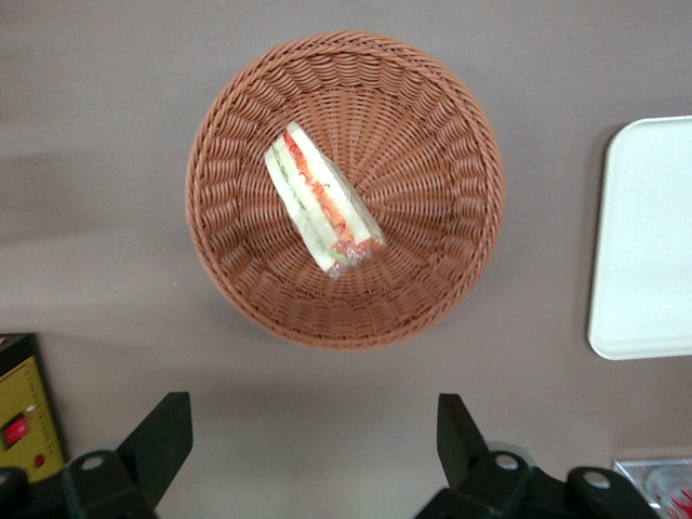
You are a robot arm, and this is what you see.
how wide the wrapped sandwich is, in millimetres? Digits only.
55
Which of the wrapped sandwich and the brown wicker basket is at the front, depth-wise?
wrapped sandwich
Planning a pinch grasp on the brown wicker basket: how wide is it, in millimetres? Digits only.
289
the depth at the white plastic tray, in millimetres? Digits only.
472
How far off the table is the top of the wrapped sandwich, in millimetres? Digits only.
132
